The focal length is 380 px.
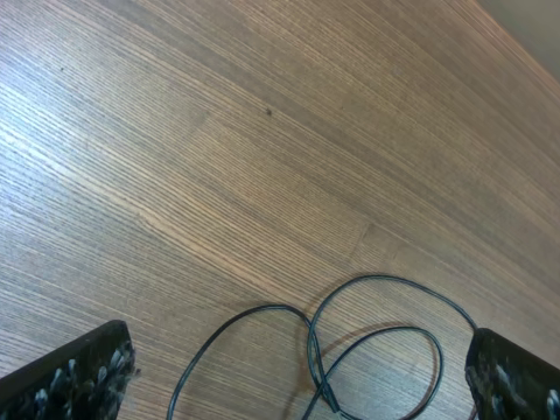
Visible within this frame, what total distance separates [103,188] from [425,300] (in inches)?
11.22

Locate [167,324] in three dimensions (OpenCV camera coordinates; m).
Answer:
(-0.080, 0.082, 0.275)

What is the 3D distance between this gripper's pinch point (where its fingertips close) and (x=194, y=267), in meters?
0.201

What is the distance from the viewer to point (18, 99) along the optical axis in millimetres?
261

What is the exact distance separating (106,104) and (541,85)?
456 millimetres

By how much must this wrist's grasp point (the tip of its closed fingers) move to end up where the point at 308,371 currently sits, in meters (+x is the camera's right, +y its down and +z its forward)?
(0.018, 0.096, 0.208)

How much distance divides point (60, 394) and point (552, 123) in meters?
0.517

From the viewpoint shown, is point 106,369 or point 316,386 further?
point 316,386

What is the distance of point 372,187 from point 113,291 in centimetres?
22.3

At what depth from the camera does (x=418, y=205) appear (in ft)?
1.149

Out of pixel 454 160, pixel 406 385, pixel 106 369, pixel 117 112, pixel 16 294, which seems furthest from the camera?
pixel 454 160

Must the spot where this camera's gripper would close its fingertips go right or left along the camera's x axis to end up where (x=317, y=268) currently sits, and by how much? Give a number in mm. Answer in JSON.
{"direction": "right", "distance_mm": 26}

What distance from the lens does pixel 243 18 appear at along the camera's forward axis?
31.4 cm

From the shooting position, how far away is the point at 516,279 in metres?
0.380

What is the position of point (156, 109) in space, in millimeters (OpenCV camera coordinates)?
(-91, -75, 287)

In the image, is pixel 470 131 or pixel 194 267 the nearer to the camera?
pixel 194 267

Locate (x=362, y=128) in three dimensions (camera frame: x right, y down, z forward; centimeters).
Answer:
(7.5, -7.4, 33.9)

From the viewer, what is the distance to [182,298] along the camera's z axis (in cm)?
28.0

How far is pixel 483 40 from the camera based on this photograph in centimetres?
39.7

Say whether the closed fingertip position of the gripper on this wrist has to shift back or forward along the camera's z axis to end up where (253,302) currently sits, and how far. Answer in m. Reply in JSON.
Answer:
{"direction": "forward", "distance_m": 0.200}

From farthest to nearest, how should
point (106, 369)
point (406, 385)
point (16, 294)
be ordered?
point (406, 385)
point (16, 294)
point (106, 369)

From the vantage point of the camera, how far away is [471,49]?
390mm

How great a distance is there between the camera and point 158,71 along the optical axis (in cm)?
29.0

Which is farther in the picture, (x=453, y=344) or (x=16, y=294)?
(x=453, y=344)

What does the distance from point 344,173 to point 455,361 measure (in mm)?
208

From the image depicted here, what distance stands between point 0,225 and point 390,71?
33.3cm

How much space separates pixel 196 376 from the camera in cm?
27.7
